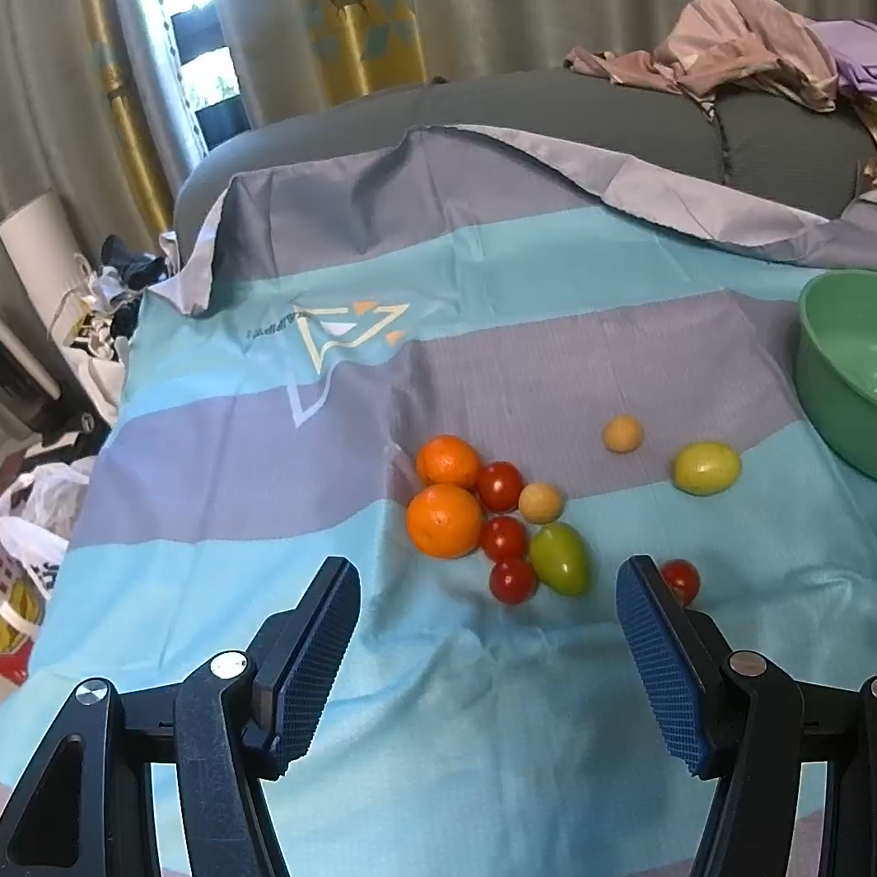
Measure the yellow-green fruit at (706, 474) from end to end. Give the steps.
True span ≈ 3.4 cm
Edge pixels: (706, 440), (706, 496)
Span in the image = 496 - 440 = 56 px
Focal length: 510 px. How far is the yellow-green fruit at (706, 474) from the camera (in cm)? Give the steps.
Distance = focal length × true span / span in the image = 510 × 3.4 / 56 = 31.0 cm
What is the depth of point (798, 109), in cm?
51.8
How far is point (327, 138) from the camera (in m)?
0.537
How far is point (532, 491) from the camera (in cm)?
30.7
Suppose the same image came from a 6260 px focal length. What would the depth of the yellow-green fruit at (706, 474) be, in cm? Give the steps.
Distance = focal length × true span / span in the image = 6260 × 3.4 / 56 = 380.1 cm
